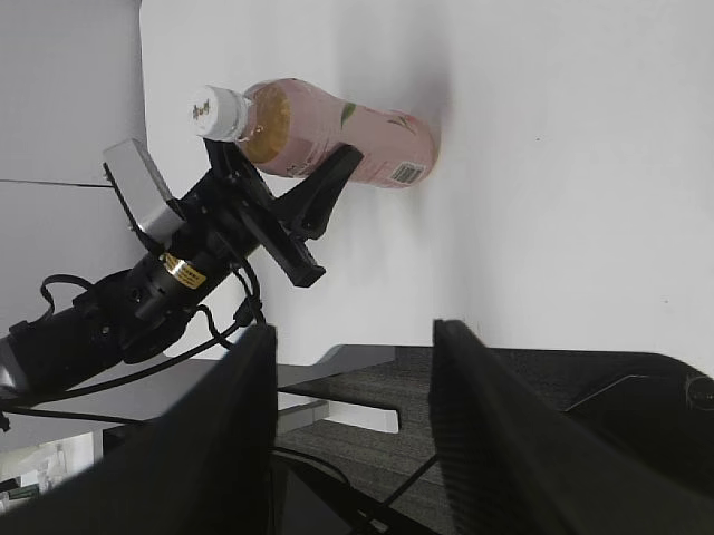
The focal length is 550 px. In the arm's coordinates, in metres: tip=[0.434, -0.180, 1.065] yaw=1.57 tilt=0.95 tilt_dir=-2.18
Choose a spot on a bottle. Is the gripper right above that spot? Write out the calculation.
Bottle: at (335, 132)
Where the gripper would land: right of the picture
Offset right in the picture ≈ -0.190 m
Offset up in the picture ≈ 0.118 m
Picture right, in the arm's axes = (cos(yaw), sin(yaw)) = (cos(1.57), sin(1.57)) = (0.001, 1.000)
Picture up, in the arm's axes = (-sin(yaw), cos(yaw)) = (-1.000, 0.001)
Move = offset right × picture right + offset up × picture up = -0.190 × (0.001, 1.000) + 0.118 × (-1.000, 0.001) = (-0.118, -0.190) m
Target = tip + move = (0.434, -0.180) + (-0.118, -0.190) = (0.316, -0.370) m
Length of the move = √((-0.118)² + (-0.190)²) = 0.224 m
Lined up (within 0.02 m)? 0.224 ≥ 0.02, so no
